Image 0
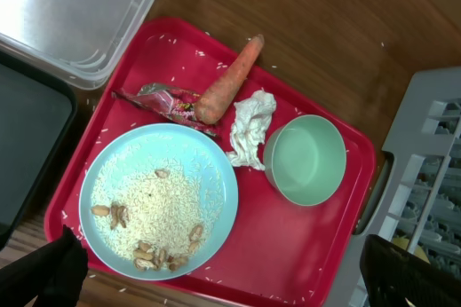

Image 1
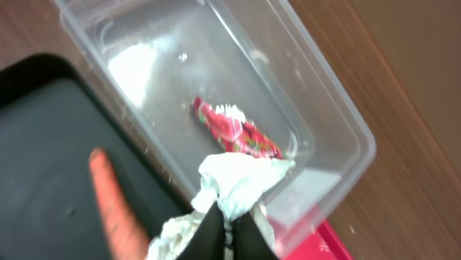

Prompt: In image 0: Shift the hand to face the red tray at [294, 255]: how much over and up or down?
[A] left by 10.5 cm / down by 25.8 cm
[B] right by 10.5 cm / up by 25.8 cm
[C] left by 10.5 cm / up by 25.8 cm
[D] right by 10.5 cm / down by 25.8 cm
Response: D

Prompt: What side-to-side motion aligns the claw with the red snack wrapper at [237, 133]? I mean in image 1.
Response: right by 0.8 cm

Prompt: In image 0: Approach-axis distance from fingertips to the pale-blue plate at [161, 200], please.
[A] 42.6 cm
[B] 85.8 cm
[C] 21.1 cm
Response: C

